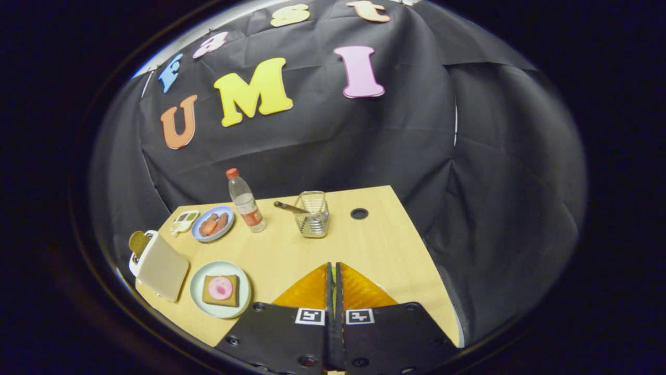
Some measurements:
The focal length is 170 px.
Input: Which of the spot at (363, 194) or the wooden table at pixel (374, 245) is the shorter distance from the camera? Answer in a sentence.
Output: Weighing the spot at (363, 194) against the wooden table at pixel (374, 245) for camera distance, the nearer is the wooden table at pixel (374, 245).
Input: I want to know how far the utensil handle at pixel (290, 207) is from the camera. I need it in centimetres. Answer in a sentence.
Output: The utensil handle at pixel (290, 207) is at a depth of 35.2 cm.
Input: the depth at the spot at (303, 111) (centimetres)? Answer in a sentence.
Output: Seen from the camera, the spot at (303, 111) lies at a depth of 60.9 cm.
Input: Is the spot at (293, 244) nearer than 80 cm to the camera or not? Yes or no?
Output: Yes.
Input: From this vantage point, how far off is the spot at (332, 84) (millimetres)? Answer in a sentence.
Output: The camera is separated from the spot at (332, 84) by 543 mm.
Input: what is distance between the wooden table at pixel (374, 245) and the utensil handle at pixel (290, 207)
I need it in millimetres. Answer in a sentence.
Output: The straight-line distance between the wooden table at pixel (374, 245) and the utensil handle at pixel (290, 207) is 233 mm.
